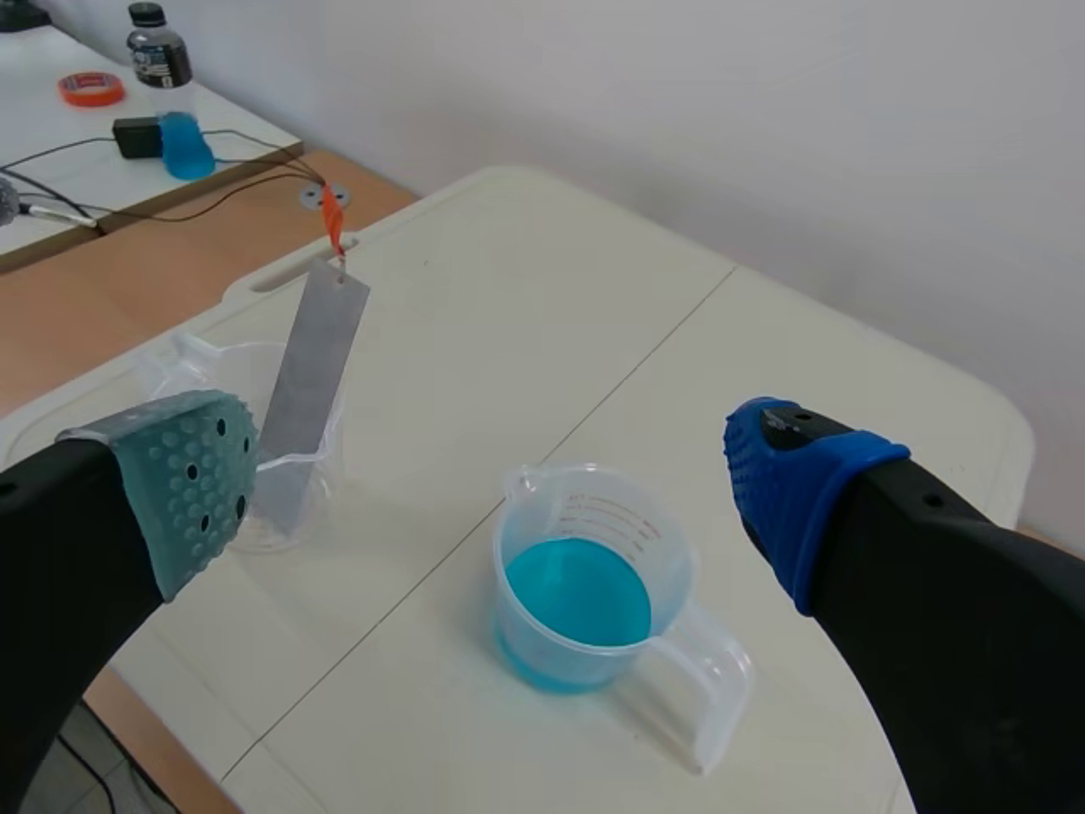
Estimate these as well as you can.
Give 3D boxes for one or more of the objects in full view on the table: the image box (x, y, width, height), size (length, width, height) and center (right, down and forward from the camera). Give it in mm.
1. measuring cup: [493, 463, 261, 309]; [131, 89, 83]; [36, 96, 322] mm

